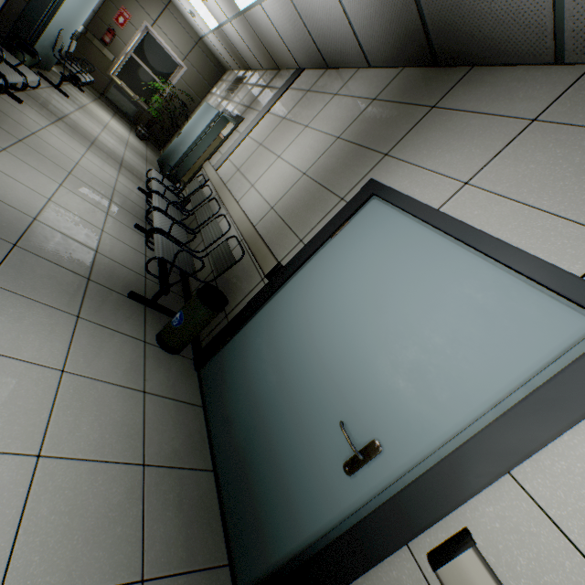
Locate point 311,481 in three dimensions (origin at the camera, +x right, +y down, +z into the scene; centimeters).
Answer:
(10, 97, 151)

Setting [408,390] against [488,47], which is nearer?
[408,390]

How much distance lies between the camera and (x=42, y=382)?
155 cm

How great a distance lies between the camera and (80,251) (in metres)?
2.61

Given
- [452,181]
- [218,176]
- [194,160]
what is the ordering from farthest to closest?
[194,160], [218,176], [452,181]

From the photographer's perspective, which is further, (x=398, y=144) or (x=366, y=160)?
(x=366, y=160)

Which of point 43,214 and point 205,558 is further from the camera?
point 43,214

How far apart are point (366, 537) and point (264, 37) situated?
6474mm

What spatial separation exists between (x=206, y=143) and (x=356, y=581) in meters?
7.70

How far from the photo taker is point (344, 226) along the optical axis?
89.4 inches

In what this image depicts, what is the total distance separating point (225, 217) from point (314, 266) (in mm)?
1881

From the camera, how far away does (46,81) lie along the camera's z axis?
224 inches

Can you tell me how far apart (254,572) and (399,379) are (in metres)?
1.21

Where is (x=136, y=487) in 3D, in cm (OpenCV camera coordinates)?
(-81, 101, 151)

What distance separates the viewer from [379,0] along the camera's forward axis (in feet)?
7.97

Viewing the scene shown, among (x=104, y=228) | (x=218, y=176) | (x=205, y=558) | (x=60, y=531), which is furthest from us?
(x=218, y=176)

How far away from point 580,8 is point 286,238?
7.12ft

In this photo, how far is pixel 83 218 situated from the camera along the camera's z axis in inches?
120

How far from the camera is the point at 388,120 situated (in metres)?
2.60

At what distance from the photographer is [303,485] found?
4.98ft

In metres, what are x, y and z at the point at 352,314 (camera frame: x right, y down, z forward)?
(0.38, 0.14, 1.83)

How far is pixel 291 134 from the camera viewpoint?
3771mm

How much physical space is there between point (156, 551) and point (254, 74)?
809 cm
